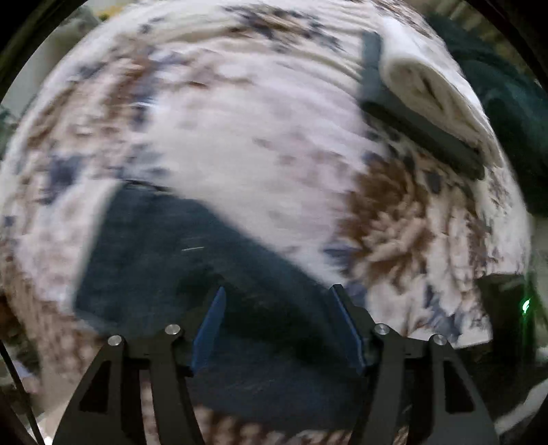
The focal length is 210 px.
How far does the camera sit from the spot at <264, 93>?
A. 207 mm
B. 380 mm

A. 207 mm

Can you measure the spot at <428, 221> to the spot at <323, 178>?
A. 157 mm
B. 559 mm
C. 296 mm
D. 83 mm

A. 157 mm

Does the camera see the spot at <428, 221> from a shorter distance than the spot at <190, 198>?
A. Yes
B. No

B. No

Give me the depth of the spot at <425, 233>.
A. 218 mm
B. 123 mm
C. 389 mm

A. 218 mm

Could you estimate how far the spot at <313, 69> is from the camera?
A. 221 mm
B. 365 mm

A. 221 mm

